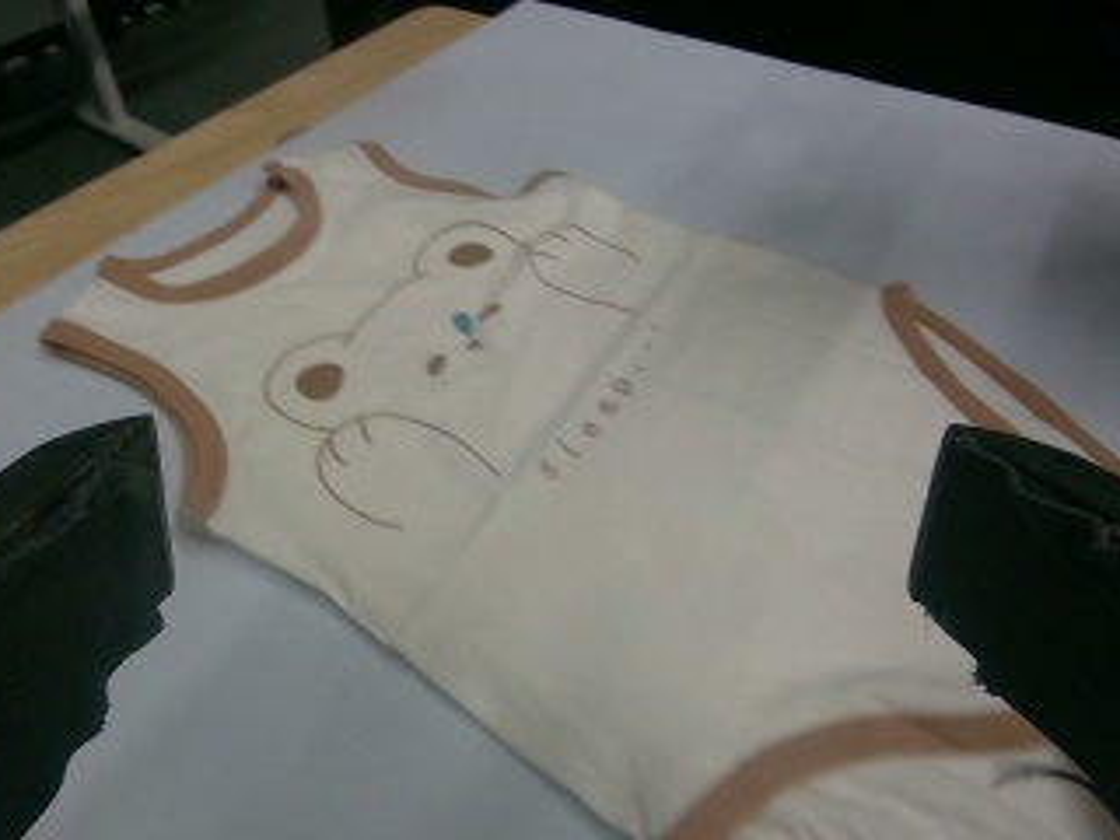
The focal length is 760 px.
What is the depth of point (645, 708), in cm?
23.3
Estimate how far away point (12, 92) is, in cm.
191.8
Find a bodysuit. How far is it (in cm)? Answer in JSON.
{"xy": [603, 456], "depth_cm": 30.0}
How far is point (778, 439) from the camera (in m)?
0.305
